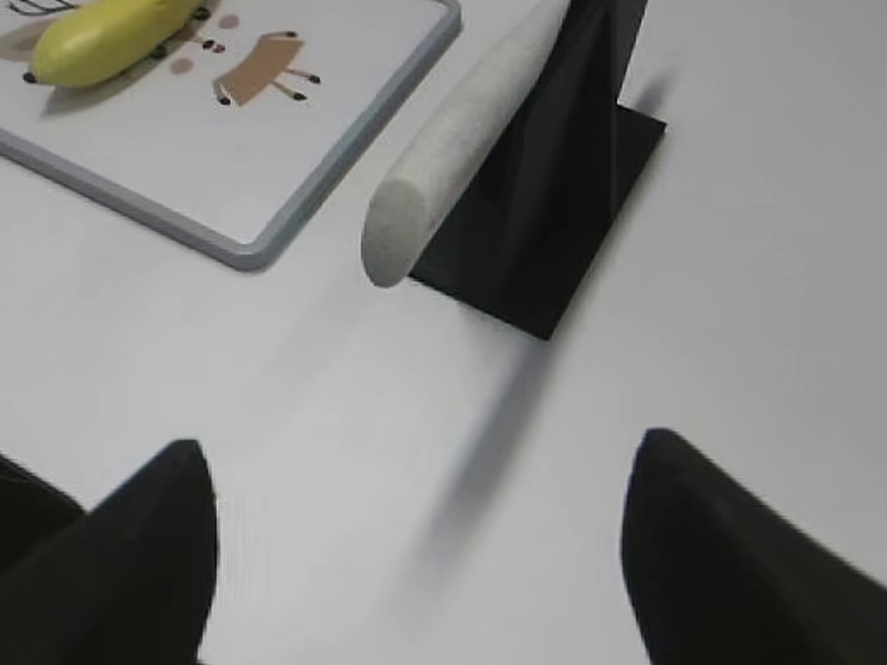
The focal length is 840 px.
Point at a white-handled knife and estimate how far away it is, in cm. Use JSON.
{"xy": [459, 121], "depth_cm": 24.8}
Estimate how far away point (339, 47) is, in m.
0.47
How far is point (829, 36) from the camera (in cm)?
50.8
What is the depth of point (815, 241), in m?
0.42
